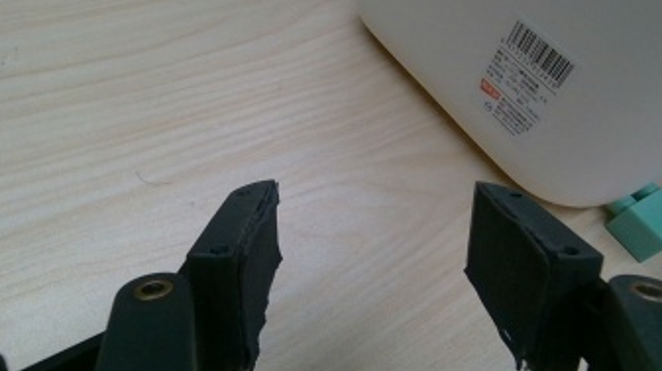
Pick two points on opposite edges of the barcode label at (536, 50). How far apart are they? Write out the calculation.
True size: about 2.3 cm
Endpoints: (513, 29), (565, 77)
Size in pixels = sqrt((565 - 513)^2 + (77 - 29)^2) = 71 px
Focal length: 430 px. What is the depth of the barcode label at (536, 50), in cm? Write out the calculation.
Distance = focal length * true size / size in pixels = 430 * 2.3 / 71 = 13.9 cm
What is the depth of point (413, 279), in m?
0.152
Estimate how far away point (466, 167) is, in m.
0.185
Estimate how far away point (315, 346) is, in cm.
13.5
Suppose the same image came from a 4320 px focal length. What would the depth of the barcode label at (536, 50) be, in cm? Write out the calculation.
Distance = focal length * true size / size in pixels = 4320 * 2.3 / 71 = 139.9 cm
